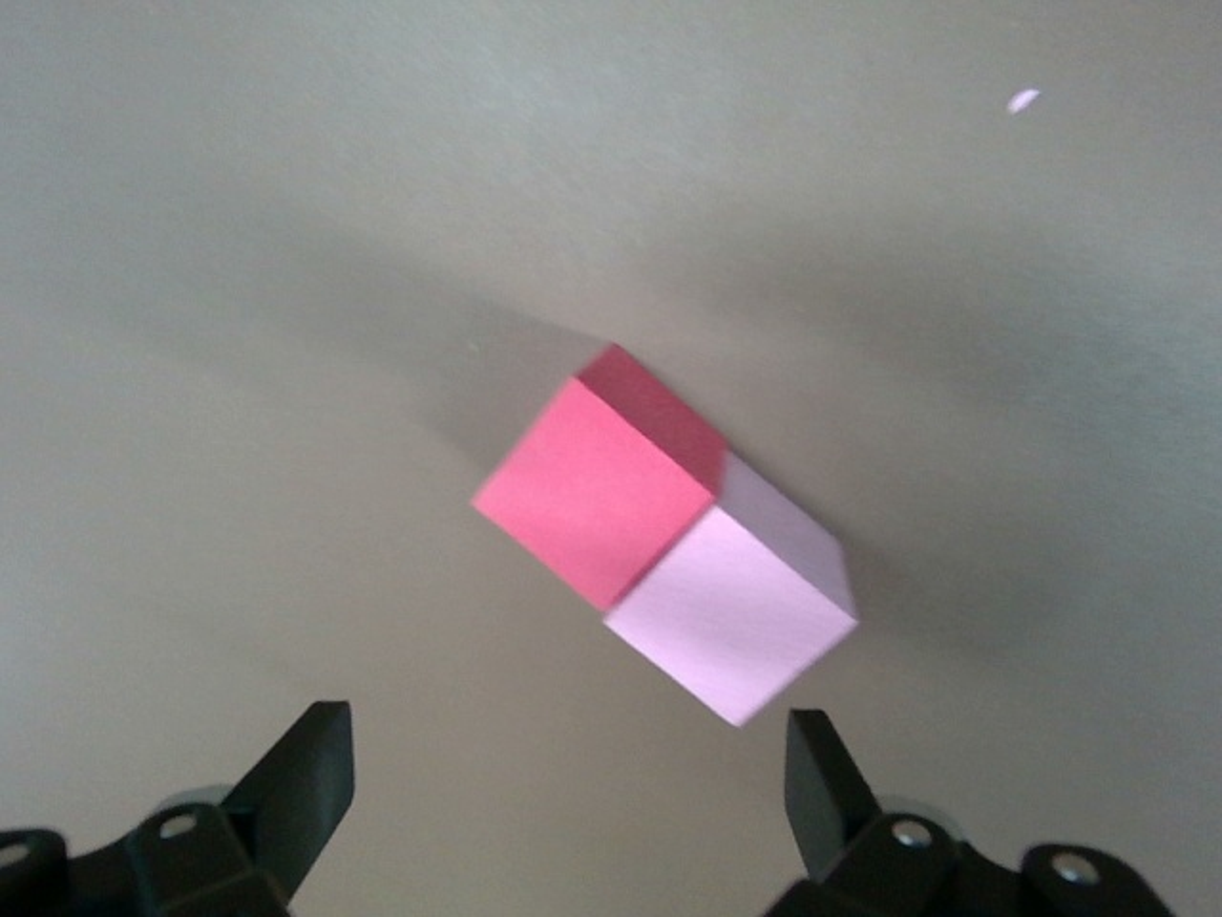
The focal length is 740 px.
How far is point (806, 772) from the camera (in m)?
0.13
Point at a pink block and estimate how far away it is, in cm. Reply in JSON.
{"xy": [745, 602], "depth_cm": 24.3}
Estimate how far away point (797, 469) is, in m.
0.29
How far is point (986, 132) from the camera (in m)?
0.24
